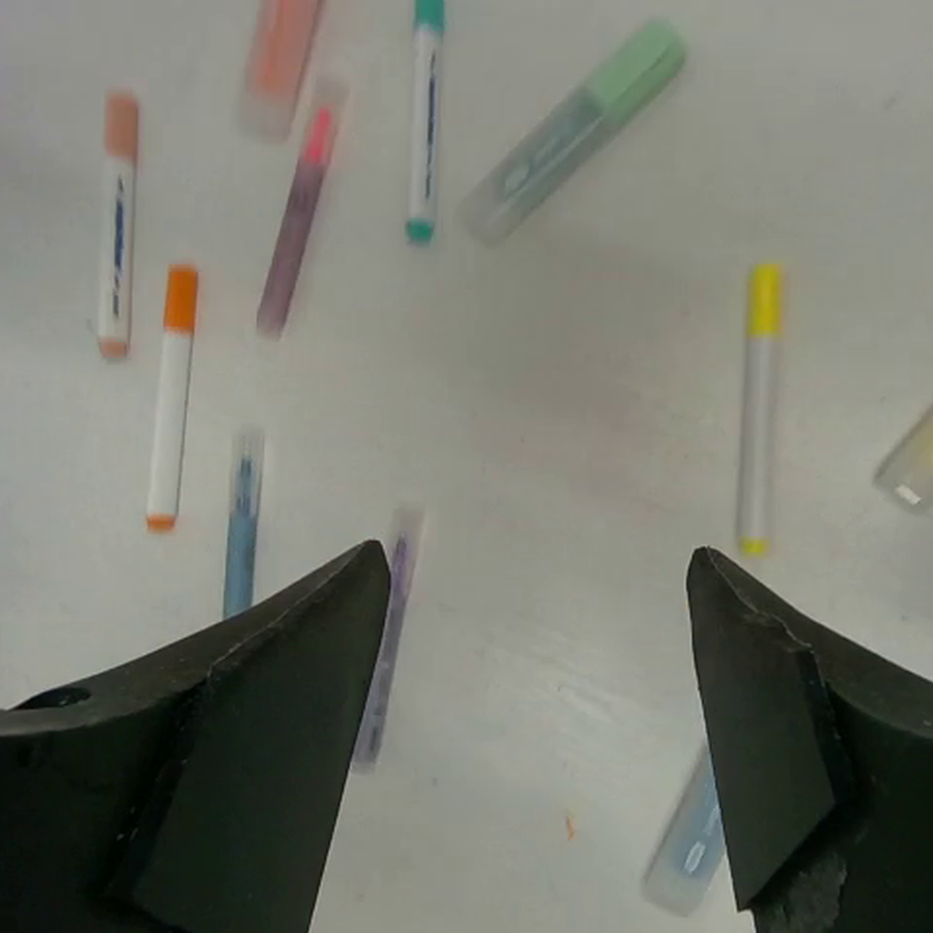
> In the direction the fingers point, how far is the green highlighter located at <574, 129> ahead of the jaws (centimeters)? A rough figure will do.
roughly 24 centimeters
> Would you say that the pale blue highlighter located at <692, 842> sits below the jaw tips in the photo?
yes
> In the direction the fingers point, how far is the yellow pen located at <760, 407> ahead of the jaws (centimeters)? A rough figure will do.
roughly 15 centimeters
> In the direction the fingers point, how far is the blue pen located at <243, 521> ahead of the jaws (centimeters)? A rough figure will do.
roughly 12 centimeters
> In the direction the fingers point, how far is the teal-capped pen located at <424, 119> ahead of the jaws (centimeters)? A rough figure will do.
roughly 25 centimeters
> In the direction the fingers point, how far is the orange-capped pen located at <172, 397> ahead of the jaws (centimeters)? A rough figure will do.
roughly 17 centimeters
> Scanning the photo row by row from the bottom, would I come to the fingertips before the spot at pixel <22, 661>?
no
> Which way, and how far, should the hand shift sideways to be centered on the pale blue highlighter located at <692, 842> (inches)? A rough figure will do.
right: 2 inches
